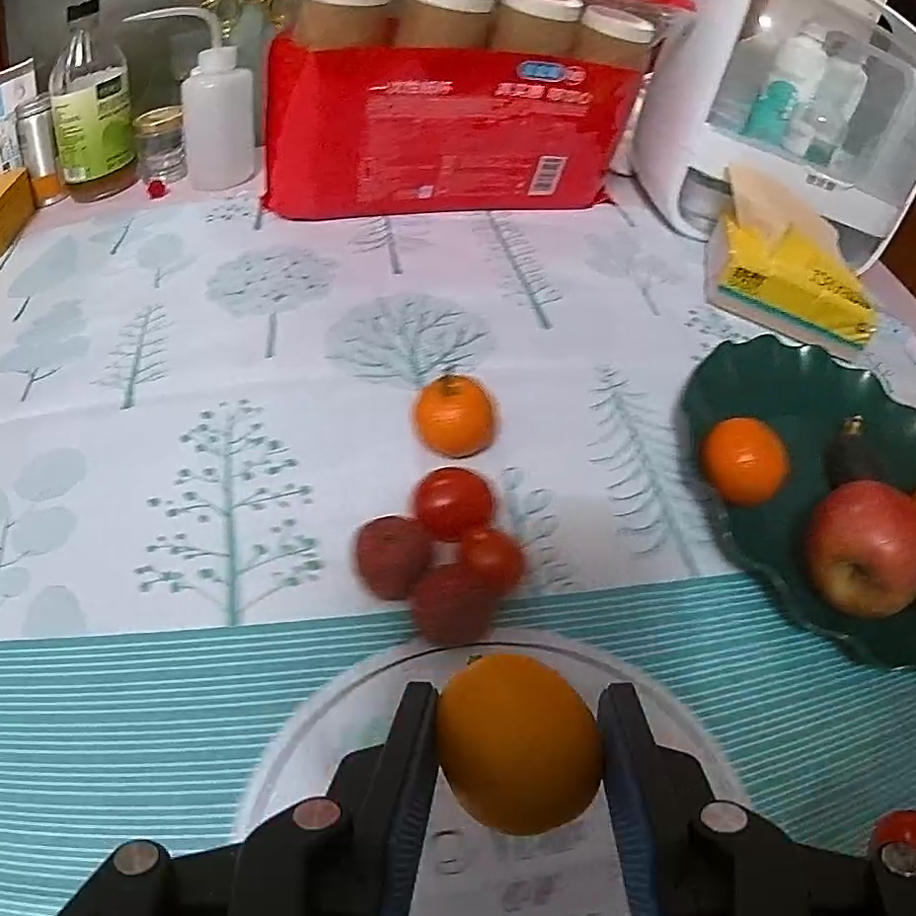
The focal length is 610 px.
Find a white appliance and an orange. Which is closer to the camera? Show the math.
White appliance: at (877, 189), depth ≈ 41.1 cm
Orange: at (515, 732), depth ≈ 10.4 cm
Compare the depths: 10.4 < 41.1
Closer to the camera: orange
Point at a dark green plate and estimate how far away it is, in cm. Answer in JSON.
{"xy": [796, 389], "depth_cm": 36.4}
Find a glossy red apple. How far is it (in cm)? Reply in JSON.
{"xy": [867, 545], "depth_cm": 24.0}
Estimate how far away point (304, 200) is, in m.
0.371
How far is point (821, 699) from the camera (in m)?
0.258
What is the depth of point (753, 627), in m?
0.272
